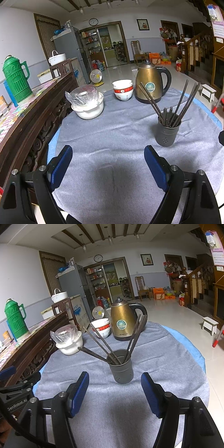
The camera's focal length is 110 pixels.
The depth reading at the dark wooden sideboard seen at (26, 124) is 0.35m.
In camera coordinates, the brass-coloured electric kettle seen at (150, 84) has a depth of 0.51m.
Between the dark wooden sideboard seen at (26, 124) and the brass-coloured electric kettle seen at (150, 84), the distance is 0.62m.
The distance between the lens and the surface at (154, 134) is 0.40m.
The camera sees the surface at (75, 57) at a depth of 2.16m.
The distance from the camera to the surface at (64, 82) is 0.75m.
